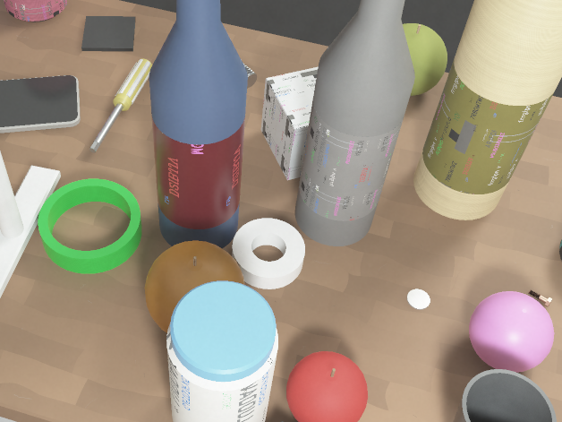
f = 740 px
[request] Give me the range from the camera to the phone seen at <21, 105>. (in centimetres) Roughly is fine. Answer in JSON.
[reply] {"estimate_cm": 78}
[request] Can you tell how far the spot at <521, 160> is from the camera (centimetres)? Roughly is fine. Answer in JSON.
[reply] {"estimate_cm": 80}
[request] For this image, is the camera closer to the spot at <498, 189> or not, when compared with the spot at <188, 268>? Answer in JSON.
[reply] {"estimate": false}
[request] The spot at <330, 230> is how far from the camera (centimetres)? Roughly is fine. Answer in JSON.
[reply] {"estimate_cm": 69}
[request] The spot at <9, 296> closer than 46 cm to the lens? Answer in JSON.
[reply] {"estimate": false}
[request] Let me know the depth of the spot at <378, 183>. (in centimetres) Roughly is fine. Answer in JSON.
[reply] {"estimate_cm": 65}
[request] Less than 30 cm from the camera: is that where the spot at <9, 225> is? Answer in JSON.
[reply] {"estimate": false}
